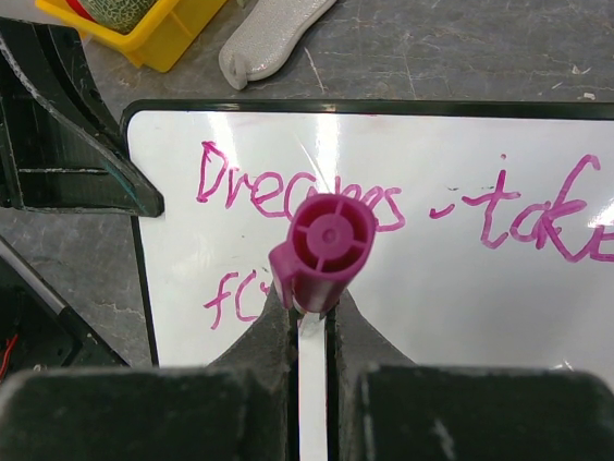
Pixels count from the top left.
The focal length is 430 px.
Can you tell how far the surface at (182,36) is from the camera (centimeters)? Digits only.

48.2

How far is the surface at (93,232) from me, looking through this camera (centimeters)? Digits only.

43.5

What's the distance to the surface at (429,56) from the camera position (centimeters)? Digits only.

36.4

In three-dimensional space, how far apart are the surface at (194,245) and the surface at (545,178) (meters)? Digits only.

0.171

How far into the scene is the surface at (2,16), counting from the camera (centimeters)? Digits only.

21.8

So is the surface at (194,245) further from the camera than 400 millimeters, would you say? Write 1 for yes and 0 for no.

0

